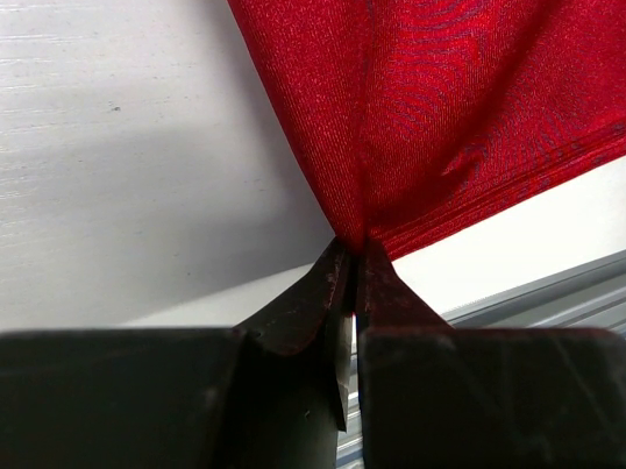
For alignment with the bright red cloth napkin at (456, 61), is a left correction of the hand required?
Nope
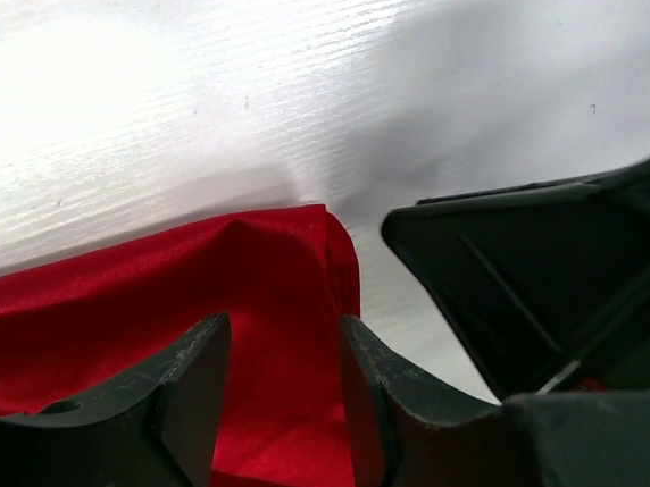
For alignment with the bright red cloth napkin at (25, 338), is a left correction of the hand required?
Yep
